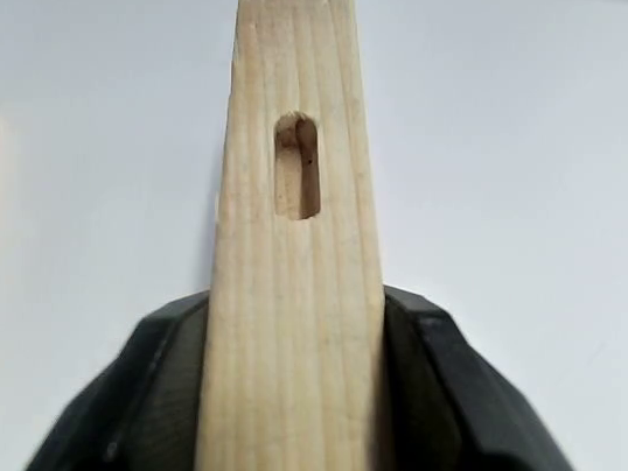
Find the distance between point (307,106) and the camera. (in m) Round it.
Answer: 0.10
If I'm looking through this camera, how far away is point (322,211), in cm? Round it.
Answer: 9
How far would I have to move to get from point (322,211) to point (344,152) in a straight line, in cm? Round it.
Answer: 2
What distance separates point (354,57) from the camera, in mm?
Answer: 110
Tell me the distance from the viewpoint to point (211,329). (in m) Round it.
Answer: 0.08
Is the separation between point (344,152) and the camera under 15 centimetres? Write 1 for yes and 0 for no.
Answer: 1
